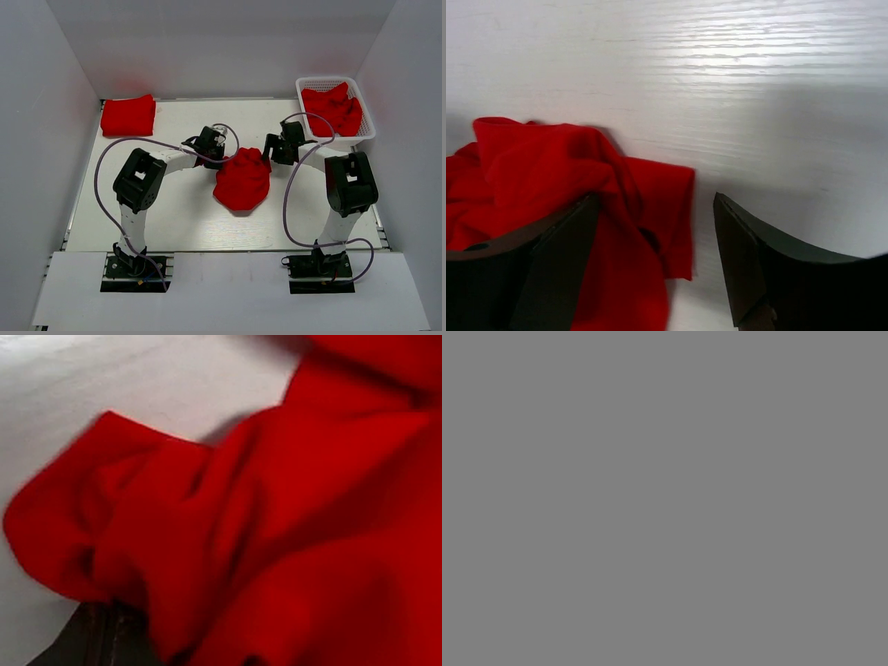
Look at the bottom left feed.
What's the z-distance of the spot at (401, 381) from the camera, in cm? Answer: 15.3 centimeters
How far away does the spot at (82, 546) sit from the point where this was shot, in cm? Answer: 13.0 centimeters
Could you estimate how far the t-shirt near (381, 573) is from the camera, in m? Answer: 0.114 meters
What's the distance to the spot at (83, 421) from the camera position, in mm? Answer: 134 millimeters
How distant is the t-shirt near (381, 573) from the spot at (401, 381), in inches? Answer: 2.3 inches
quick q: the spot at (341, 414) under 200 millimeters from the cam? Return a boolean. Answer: True
